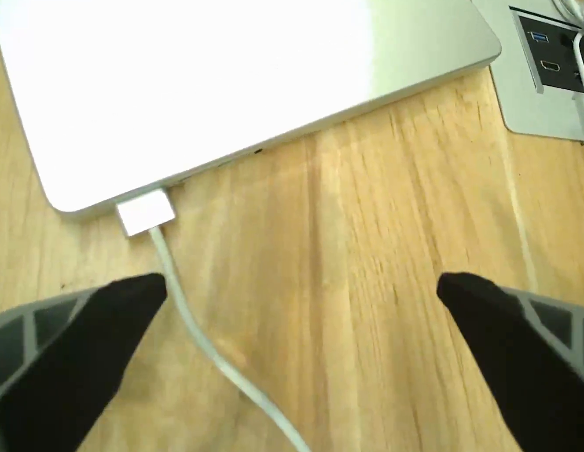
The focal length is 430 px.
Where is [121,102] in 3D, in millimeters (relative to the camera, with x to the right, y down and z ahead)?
(-61, -43, 148)

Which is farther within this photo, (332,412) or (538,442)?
(332,412)

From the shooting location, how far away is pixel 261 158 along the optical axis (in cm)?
17.5

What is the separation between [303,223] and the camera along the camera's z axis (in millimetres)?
173

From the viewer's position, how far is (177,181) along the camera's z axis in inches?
6.13

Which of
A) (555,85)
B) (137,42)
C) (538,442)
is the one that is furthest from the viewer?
(555,85)

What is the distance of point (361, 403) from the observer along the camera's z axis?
0.162 metres

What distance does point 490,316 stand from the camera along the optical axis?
0.286 feet

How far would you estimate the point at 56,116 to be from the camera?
141mm

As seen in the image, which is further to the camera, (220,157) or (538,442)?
(220,157)

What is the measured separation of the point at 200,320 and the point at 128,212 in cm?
4.5

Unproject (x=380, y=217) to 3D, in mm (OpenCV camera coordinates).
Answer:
(38, -3, 183)

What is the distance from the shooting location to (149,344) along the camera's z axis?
147mm

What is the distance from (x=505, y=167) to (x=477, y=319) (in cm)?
14.5

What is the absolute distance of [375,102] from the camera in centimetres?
18.3

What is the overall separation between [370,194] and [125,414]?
0.125m

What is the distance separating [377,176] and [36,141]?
13.5cm

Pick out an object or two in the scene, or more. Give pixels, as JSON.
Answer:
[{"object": "charging cable", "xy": [230, 373]}]
